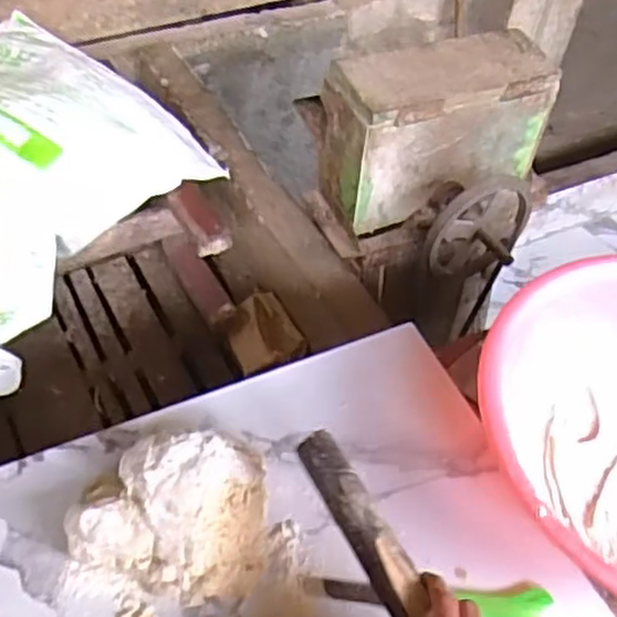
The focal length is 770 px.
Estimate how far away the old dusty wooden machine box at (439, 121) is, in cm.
121.1
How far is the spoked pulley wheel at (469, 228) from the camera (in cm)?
122.8
